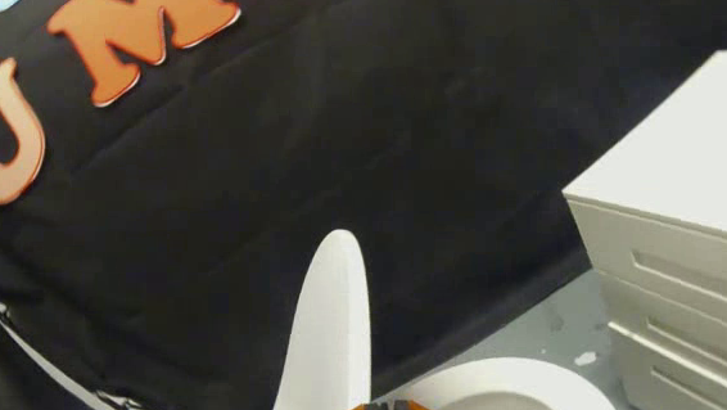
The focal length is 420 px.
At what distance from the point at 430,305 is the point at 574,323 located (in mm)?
458

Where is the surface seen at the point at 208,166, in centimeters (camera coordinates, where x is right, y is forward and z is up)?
(-33.3, 86.4, 9.9)

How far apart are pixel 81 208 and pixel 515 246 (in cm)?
112.9

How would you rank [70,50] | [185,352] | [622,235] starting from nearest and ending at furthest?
[622,235] → [70,50] → [185,352]

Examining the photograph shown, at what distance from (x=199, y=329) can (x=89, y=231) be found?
1.313 ft

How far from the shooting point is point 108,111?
2.535 ft

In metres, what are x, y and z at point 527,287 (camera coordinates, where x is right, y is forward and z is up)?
(0.498, 1.190, -0.281)

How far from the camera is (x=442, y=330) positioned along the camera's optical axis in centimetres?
116.1

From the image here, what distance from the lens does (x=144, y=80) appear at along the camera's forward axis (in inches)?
30.65

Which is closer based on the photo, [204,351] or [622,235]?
[622,235]

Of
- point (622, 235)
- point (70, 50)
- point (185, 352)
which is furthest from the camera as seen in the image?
point (185, 352)

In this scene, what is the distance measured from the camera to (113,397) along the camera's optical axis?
0.975m

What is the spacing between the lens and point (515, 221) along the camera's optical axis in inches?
43.30

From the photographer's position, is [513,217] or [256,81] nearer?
[256,81]

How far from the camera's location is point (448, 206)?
103.5 centimetres

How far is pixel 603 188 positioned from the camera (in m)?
0.426

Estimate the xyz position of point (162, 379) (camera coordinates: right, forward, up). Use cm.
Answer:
(-59.1, 101.8, -56.2)

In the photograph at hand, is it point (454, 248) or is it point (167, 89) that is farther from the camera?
point (454, 248)

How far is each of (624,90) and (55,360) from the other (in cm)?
182.5

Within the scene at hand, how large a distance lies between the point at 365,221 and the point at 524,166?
1.487ft

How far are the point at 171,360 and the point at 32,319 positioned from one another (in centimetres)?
43.5

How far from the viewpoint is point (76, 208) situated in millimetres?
809

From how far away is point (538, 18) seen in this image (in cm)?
92.8
